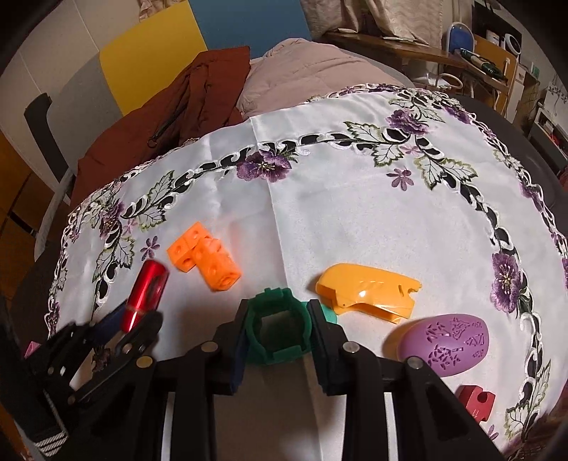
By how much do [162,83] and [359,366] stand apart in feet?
2.89

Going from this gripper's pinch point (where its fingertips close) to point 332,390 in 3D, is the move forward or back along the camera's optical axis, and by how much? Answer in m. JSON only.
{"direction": "back", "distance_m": 0.065}

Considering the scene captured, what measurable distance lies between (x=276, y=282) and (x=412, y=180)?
0.17 m

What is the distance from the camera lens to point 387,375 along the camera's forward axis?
65 millimetres

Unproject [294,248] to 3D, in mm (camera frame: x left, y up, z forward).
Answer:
(-12, 0, 174)

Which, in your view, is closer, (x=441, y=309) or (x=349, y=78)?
(x=441, y=309)

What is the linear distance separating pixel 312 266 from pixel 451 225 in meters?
0.14

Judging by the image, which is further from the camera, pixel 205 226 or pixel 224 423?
pixel 205 226

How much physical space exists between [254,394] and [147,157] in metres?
0.53

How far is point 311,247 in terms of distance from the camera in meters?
0.17

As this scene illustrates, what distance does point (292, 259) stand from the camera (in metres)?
0.17

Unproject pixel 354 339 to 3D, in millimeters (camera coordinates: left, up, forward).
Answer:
(-51, -63, 134)

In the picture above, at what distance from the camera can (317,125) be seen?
25.1 cm

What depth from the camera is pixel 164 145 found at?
1.452 feet

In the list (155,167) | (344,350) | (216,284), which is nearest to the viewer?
(344,350)

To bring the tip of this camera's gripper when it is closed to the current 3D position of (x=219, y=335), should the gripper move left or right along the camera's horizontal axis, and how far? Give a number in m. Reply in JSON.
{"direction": "left", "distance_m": 0.028}

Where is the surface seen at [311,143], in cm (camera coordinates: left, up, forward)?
(-3.8, 12.3, 23.3)

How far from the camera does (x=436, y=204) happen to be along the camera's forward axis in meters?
0.17

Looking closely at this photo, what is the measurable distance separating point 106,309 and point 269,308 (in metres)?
0.19

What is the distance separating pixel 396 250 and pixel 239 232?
135 mm

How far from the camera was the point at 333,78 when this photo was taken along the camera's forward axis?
1.109ft

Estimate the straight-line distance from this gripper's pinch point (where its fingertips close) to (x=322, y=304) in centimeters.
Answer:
3.5

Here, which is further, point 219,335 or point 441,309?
point 441,309

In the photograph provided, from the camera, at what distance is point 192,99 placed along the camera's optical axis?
15.18 inches

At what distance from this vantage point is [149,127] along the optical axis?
17.25 inches

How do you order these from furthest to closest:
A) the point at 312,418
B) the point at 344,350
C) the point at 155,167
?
1. the point at 155,167
2. the point at 312,418
3. the point at 344,350

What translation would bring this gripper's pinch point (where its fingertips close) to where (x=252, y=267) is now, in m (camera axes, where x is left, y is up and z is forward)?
(0.022, 0.021, 0.043)
